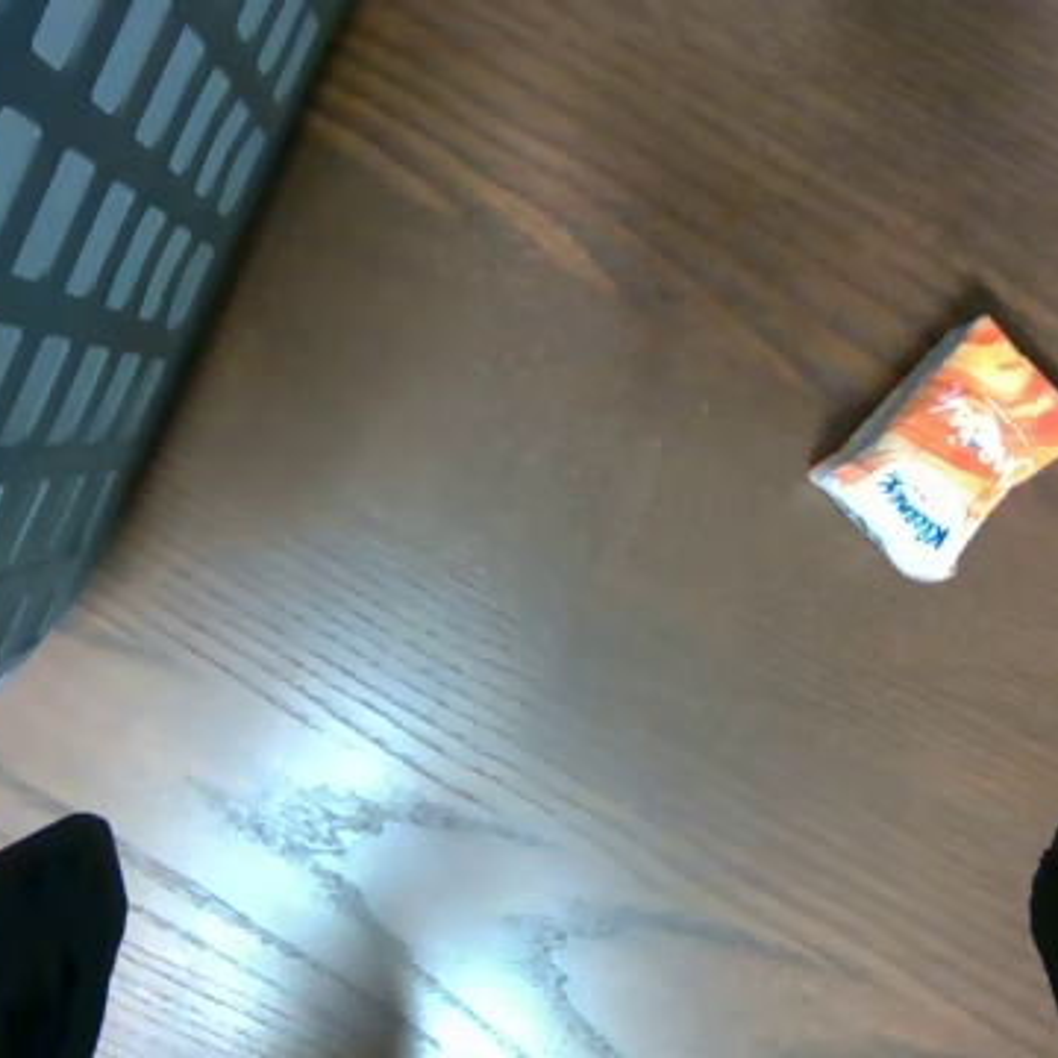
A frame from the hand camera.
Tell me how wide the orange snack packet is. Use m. 0.047 metres
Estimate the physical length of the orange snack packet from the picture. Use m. 0.074 metres
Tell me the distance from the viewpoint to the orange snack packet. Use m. 0.298 metres
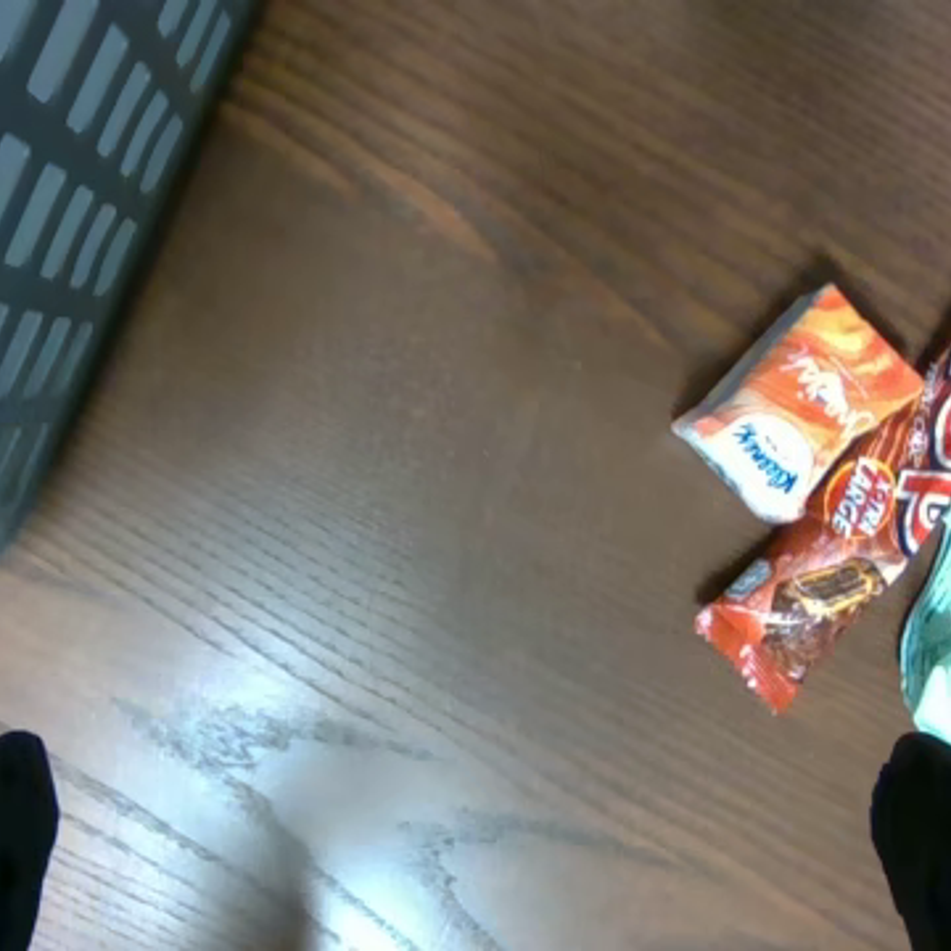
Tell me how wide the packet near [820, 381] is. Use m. 0.048 metres
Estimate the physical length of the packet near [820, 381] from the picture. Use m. 0.074 metres
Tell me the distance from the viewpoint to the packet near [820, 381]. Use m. 0.298 metres
